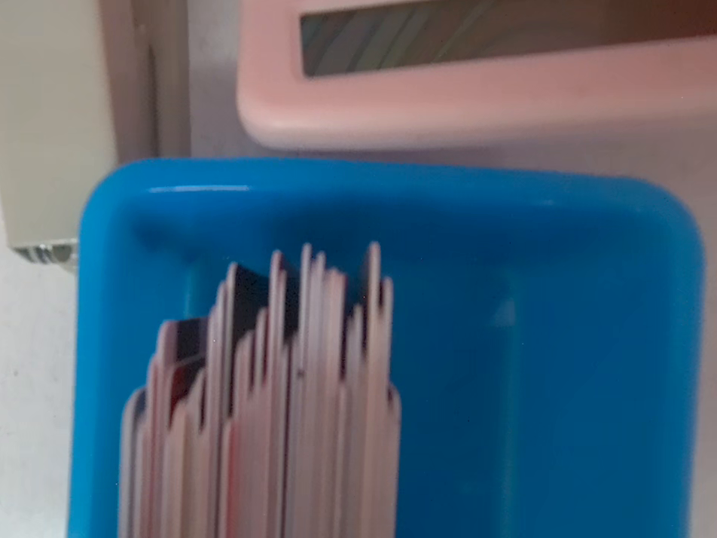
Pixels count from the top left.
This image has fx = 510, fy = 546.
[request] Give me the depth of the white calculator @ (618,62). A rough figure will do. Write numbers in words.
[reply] Three inches.
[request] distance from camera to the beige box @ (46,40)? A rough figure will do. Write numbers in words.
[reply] Three inches.
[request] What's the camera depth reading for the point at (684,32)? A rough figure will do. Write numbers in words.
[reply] Three inches.
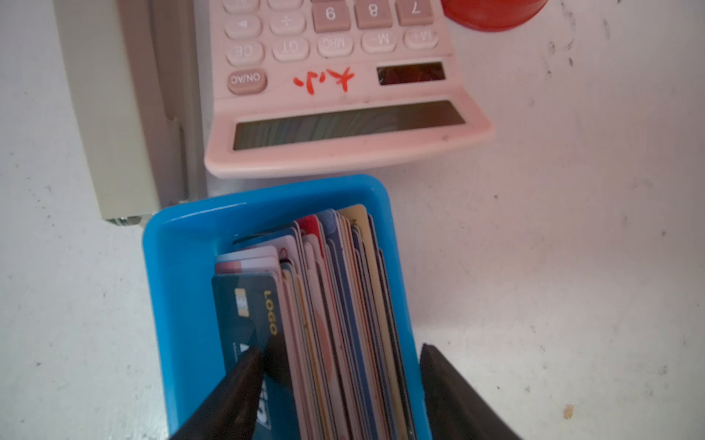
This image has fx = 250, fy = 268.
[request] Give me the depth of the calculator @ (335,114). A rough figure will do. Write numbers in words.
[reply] Four inches.
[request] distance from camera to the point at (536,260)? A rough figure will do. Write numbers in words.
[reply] Six inches.
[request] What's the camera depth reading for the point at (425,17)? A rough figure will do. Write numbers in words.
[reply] Five inches.
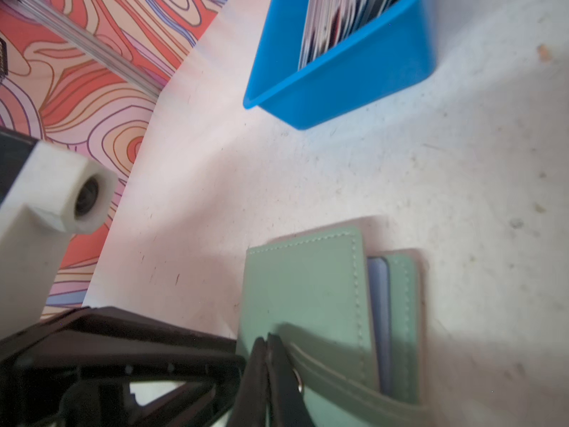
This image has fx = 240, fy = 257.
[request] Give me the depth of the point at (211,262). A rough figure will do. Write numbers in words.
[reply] Seven inches.
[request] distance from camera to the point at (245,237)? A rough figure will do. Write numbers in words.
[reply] Six inches.
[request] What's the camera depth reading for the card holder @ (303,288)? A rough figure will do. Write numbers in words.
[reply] Four inches.
